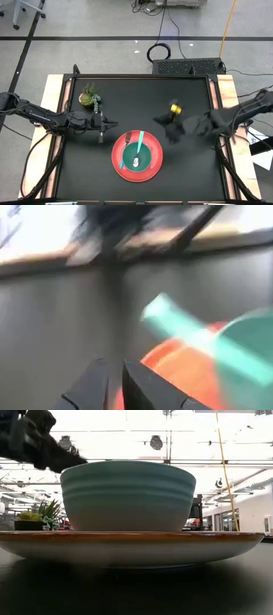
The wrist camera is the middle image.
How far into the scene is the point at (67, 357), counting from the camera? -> Approximately 14.9 in.
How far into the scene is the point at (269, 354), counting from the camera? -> Approximately 11.9 in.
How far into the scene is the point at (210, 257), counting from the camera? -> Approximately 24.1 in.
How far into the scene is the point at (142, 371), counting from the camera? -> Approximately 3.6 in.
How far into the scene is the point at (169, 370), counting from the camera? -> Approximately 12.7 in.
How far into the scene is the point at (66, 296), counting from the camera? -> Approximately 20.6 in.
